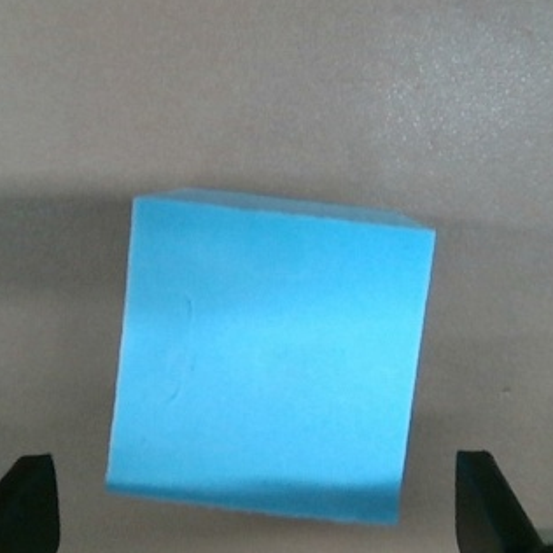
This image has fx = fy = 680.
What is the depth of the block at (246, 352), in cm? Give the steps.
Physical size ~ 5.6 cm
Edges: (122, 337), (416, 373)
Apparent size = sqrt((416 - 122)**2 + (373 - 337)**2) = 296 px
Depth = focal length * physical size / apparent size = 680 * 5.6 / 296 = 12.9 cm
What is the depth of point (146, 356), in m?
0.127
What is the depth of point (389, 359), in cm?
12.8
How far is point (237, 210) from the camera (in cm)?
12.5
